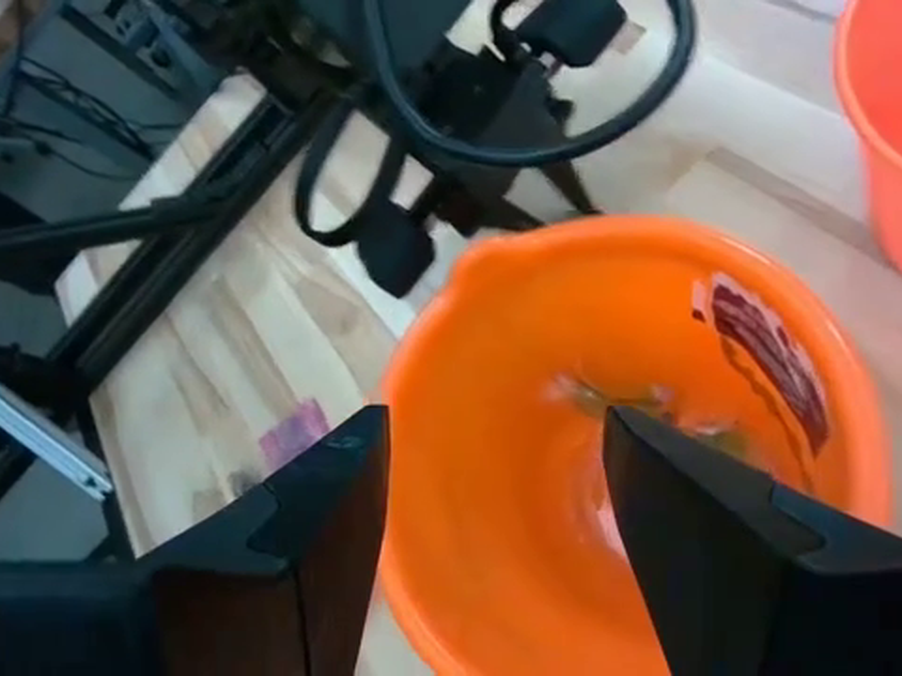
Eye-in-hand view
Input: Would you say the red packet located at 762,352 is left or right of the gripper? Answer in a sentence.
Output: Compared with the jaws, the red packet located at 762,352 is off to the right.
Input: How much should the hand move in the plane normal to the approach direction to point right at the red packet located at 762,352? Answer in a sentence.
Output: To center the red packet located at 762,352 on the tool axis, the gripper moves 9.4 cm to the right and 2.2 cm down.
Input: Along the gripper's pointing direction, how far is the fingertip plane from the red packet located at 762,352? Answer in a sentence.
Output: The red packet located at 762,352 lies ahead of the gripper tips, along the gripper axis, by 9.8 cm.
